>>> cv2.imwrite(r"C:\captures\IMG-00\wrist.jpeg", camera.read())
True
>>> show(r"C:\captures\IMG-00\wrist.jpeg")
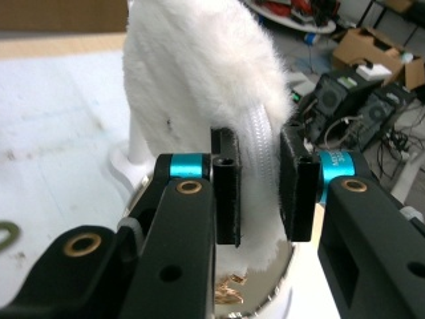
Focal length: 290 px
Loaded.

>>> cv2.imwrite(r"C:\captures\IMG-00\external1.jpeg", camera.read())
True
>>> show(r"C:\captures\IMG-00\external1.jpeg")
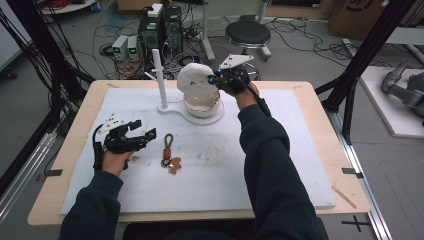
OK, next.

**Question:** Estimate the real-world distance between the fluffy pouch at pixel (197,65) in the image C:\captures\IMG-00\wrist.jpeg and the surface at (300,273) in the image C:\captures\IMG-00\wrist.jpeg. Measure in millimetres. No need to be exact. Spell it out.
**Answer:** two hundred fifty-seven millimetres

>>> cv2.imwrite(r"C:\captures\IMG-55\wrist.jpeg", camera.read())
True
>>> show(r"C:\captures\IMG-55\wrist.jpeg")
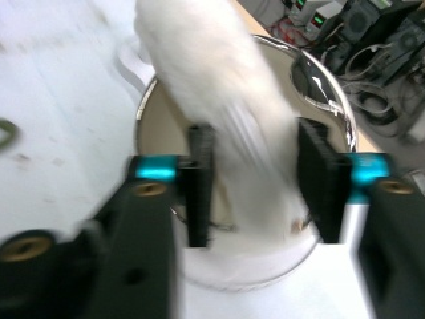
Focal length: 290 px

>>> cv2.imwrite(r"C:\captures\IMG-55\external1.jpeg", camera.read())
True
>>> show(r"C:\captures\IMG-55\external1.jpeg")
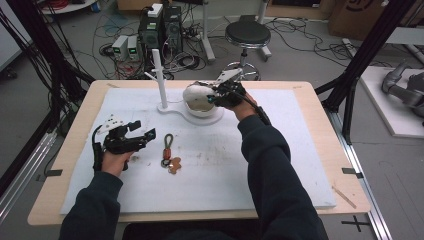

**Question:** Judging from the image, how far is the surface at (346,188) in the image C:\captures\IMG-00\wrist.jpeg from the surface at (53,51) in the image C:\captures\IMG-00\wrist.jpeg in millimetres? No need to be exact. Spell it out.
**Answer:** five hundred thirteen millimetres

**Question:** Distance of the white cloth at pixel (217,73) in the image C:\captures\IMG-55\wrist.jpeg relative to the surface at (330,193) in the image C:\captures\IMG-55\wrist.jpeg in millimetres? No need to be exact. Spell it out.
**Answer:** sixty millimetres

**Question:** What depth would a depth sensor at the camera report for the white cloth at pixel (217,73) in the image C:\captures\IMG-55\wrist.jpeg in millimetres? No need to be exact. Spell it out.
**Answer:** one hundred ten millimetres

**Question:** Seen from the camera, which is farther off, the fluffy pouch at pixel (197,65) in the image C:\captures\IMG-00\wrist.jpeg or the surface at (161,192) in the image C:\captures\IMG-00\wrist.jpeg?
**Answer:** the fluffy pouch at pixel (197,65) in the image C:\captures\IMG-00\wrist.jpeg

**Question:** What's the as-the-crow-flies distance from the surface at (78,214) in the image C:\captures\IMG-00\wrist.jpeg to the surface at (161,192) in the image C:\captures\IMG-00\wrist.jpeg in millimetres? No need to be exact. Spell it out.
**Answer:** two hundred thirty-six millimetres

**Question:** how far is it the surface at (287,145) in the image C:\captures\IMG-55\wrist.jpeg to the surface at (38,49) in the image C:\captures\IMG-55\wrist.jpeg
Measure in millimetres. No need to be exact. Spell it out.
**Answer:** two hundred sixty-four millimetres

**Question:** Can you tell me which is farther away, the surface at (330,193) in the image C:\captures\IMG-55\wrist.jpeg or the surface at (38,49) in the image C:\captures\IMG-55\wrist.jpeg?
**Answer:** the surface at (38,49) in the image C:\captures\IMG-55\wrist.jpeg

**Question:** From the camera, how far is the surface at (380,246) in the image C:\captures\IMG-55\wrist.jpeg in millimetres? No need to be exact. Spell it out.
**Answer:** sixty-three millimetres

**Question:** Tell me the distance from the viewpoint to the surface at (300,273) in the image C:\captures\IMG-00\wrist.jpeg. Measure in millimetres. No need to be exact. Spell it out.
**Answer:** two hundred ninety-three millimetres

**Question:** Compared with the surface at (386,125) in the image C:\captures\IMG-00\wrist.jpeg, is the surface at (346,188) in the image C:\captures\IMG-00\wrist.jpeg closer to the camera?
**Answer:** yes

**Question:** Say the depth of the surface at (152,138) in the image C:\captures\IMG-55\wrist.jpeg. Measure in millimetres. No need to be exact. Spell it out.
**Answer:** one hundred seventy-one millimetres

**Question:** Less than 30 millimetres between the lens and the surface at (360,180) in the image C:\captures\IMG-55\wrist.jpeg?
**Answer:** no

